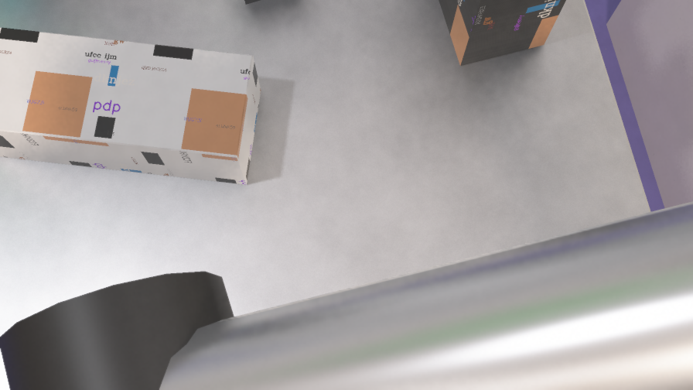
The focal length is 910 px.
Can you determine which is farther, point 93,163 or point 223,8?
point 223,8

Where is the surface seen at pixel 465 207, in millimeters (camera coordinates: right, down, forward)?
(83, 9, 640)

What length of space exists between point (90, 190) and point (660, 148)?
0.916 metres

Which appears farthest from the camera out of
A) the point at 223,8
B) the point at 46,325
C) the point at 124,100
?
the point at 223,8

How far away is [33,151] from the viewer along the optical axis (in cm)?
62.4

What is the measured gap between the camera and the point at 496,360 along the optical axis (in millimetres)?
280

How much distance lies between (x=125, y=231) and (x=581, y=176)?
32.3 centimetres

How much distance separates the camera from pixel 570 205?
0.641 m

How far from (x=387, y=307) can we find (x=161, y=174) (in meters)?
0.373

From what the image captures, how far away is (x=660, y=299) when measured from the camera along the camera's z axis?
0.870 ft

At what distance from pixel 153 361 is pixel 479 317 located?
121 mm

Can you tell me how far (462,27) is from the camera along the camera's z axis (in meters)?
0.634

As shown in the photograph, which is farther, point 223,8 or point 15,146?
point 223,8

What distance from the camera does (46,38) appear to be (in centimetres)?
60.4

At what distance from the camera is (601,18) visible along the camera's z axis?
4.636 feet

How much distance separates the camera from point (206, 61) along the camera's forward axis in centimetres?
60.0

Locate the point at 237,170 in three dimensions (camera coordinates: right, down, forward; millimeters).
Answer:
(-73, -16, 612)

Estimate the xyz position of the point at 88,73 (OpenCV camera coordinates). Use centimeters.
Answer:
(-16.9, -8.0, 59.8)

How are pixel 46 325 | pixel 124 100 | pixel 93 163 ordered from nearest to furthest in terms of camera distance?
pixel 46 325 → pixel 124 100 → pixel 93 163

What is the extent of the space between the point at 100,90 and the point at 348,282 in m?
0.209

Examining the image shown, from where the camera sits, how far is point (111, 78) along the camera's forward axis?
23.50 inches
